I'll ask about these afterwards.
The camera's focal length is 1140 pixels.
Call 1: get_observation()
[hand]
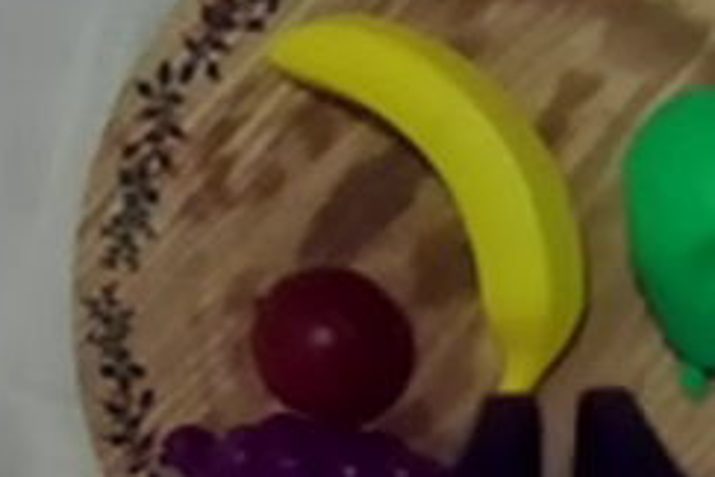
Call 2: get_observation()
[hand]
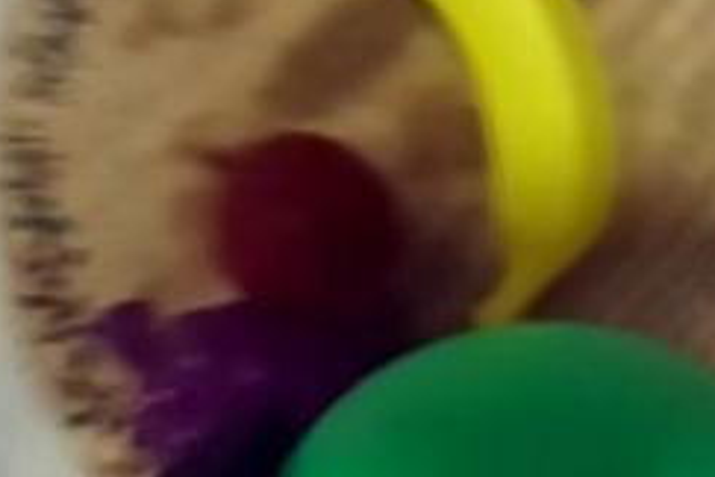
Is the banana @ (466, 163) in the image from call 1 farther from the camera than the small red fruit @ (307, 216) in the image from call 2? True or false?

true

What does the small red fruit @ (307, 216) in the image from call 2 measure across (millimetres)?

52 mm

